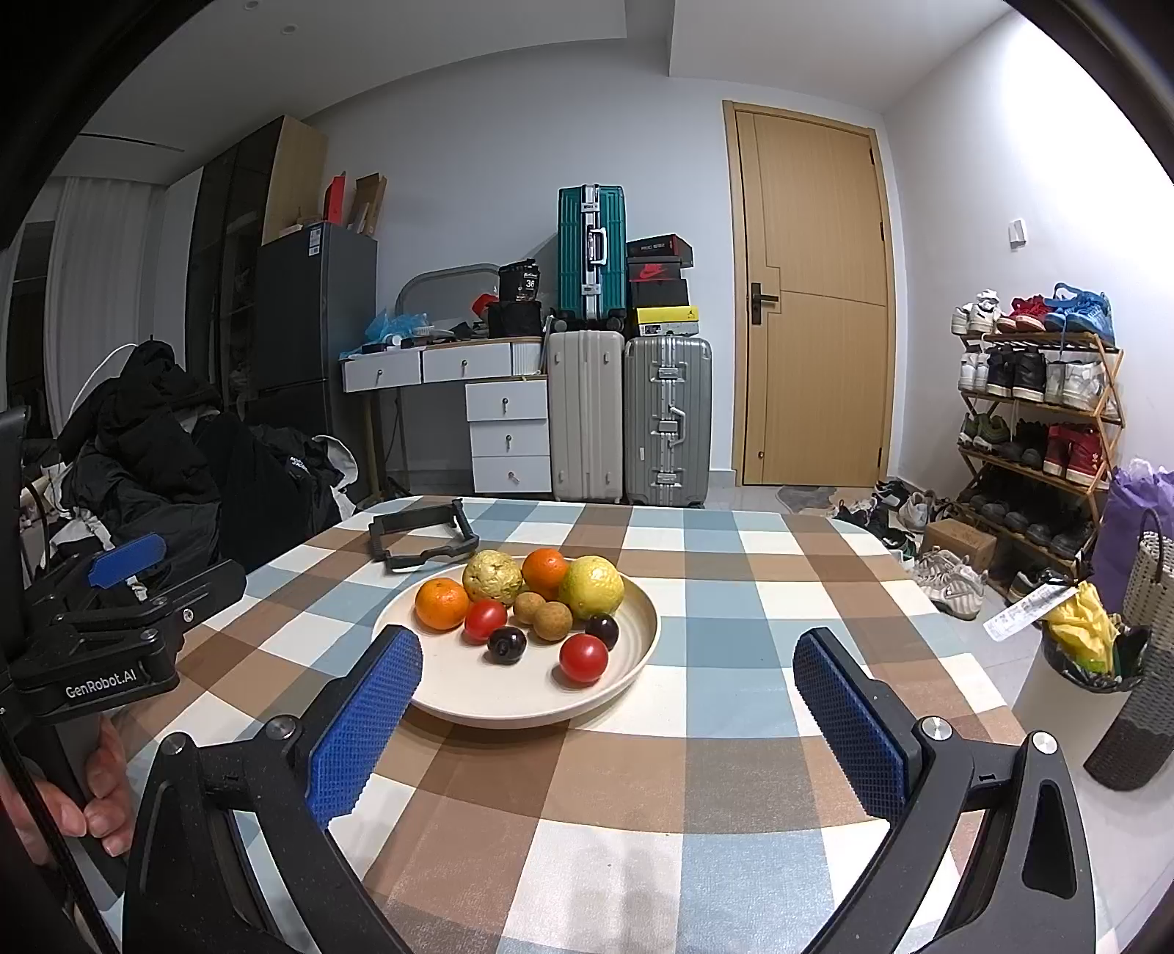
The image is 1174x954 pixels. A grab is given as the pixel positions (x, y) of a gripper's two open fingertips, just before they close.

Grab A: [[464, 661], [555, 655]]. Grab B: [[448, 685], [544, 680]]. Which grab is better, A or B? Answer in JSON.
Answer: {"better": "A", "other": "misses"}

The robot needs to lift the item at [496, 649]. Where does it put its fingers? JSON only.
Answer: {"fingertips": [[478, 662], [541, 652]]}

